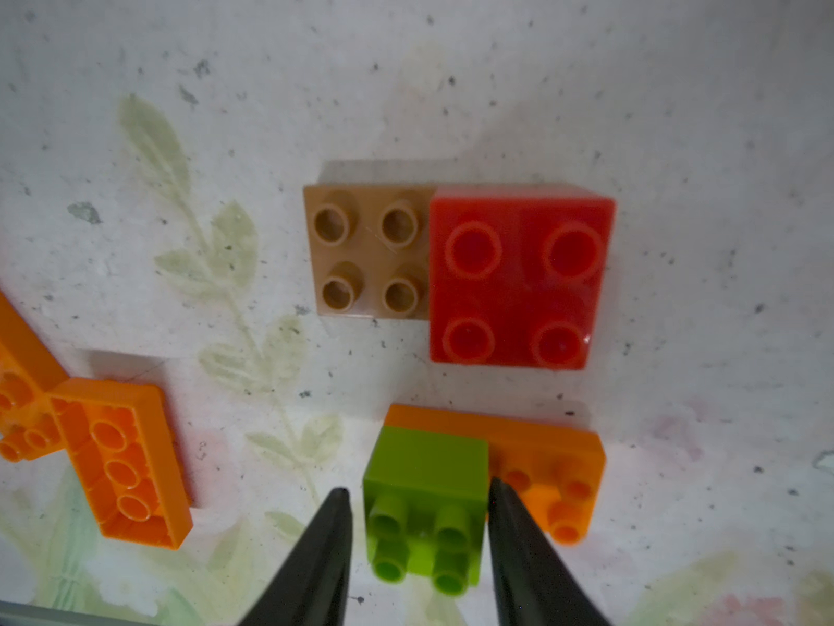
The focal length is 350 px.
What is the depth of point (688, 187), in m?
0.082
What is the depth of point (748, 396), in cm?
9.9
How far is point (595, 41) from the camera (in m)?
0.074
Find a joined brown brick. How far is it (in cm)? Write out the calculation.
Location: (364, 249)
Opposite edges: (370, 184), (370, 317)
Span in the image = 317 - 184 = 133 px
Actual span ≈ 3.1 cm
Depth = focal length × actual span / span in the image = 350 × 3.1 / 133 = 8.2 cm
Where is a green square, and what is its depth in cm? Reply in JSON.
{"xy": [424, 477], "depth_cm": 9.1}
